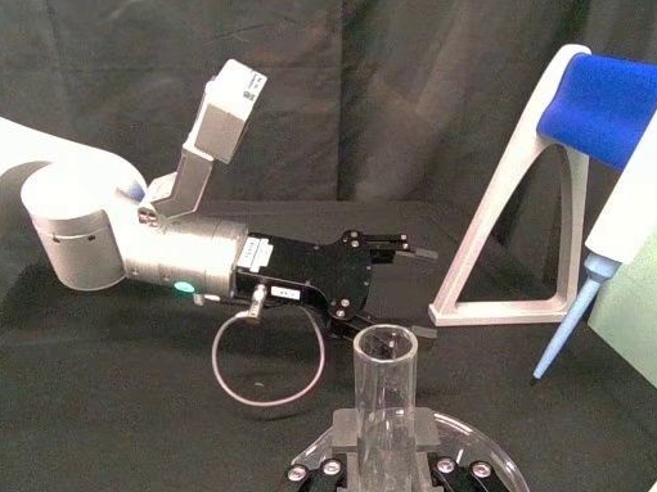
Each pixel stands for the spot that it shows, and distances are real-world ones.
how far between the point at (377, 79) and the point at (460, 84)
Answer: Approximately 5.0 inches.
How far is the point at (36, 108) from where the picture was taken?
Answer: Approximately 27.8 inches.
How far from the camera would you say the point at (30, 67) is?
Answer: Approximately 26.8 inches.
So which is further, the point at (460, 84) or the point at (219, 388)?
Answer: The point at (460, 84).
Work out whether the point at (377, 79) or the point at (354, 325) is the more distant one.
Answer: The point at (377, 79).
What's the distance to the point at (459, 7) from the camera position?
Answer: Approximately 28.0 inches.
